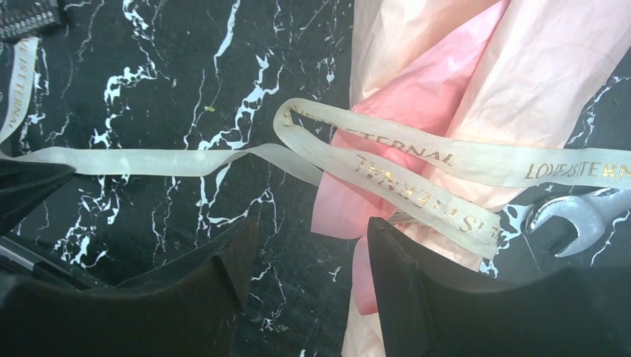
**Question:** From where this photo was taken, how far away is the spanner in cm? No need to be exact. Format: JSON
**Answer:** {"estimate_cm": 22}

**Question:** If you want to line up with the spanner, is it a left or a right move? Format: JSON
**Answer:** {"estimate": "right"}

